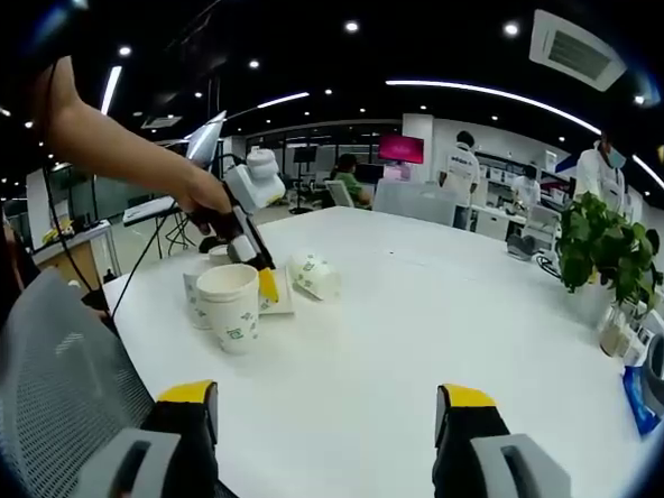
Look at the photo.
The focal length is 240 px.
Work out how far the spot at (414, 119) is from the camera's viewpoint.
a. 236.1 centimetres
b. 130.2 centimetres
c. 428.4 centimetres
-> c
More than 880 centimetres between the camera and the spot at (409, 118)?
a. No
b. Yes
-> a
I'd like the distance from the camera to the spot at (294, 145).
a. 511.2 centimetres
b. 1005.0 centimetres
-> a
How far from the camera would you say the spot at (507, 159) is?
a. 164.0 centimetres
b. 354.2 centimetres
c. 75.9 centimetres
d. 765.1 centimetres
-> b
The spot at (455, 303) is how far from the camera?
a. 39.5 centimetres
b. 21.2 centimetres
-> a
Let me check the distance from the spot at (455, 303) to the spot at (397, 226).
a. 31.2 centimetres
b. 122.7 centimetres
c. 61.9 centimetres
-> c
